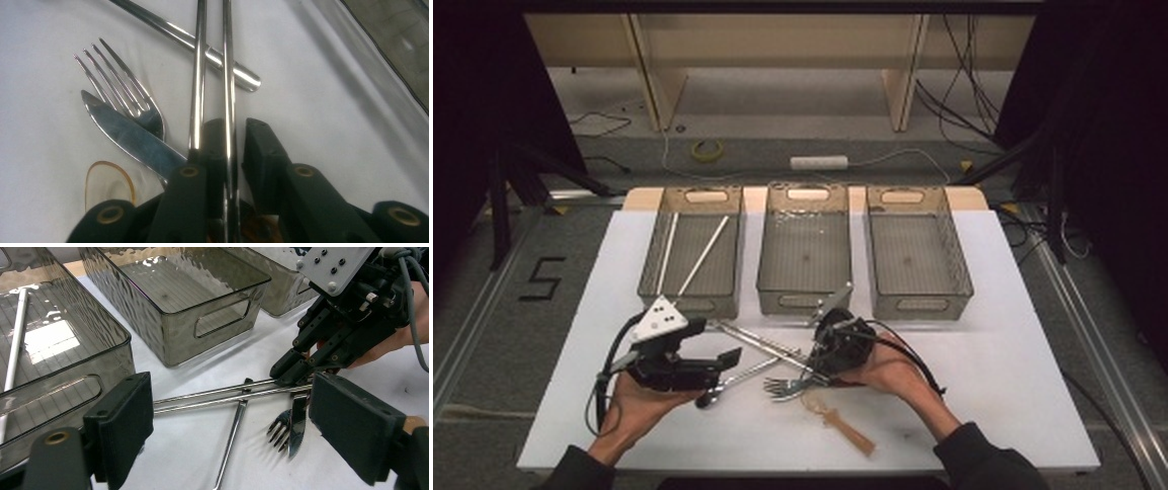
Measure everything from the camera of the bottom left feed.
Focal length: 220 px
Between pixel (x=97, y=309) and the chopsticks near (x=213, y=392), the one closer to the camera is pixel (x=97, y=309).
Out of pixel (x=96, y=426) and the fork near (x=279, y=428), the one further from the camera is the fork near (x=279, y=428).
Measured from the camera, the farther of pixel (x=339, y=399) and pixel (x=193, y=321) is pixel (x=193, y=321).
